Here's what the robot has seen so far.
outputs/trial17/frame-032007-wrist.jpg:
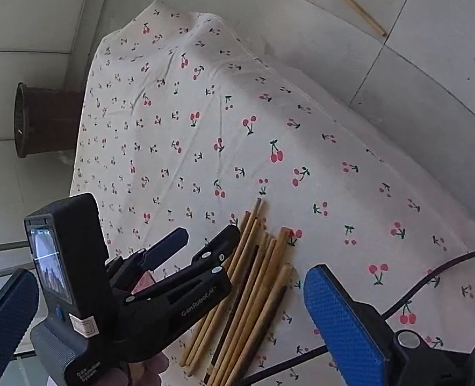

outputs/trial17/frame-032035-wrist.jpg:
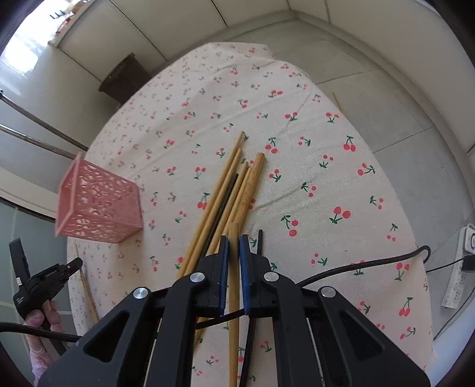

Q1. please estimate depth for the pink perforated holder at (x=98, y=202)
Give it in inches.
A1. 6.3

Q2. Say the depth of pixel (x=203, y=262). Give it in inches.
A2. 3.5

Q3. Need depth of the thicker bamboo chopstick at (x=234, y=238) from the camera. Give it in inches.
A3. 4.7

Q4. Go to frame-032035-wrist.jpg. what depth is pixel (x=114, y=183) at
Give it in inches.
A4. 7.6

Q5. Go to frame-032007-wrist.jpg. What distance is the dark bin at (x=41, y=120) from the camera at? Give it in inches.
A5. 34.8

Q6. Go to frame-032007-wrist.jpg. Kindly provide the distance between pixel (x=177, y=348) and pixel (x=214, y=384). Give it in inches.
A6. 3.2

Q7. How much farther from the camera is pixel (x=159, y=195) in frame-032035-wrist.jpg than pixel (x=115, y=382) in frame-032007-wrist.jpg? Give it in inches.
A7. 1.7

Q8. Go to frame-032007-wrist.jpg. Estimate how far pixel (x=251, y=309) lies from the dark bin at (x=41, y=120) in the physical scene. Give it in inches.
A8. 36.3

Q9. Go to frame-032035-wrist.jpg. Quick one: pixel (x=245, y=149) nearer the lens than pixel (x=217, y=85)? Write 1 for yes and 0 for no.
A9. 1

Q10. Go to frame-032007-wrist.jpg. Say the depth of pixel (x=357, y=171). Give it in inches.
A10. 8.8

